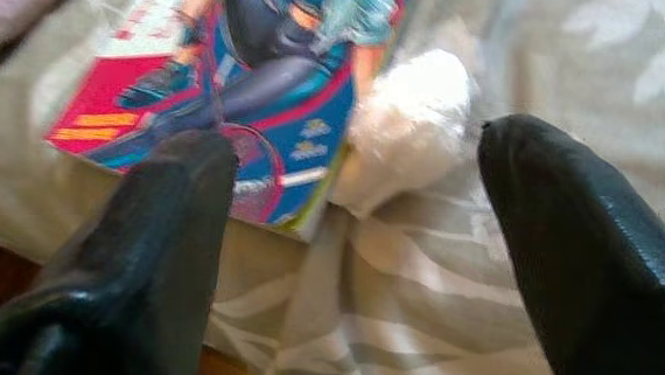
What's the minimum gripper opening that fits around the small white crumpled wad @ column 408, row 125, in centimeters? 4.6cm
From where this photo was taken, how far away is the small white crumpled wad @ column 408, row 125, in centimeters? 16.7cm
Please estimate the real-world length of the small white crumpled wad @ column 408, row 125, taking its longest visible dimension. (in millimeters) 72mm
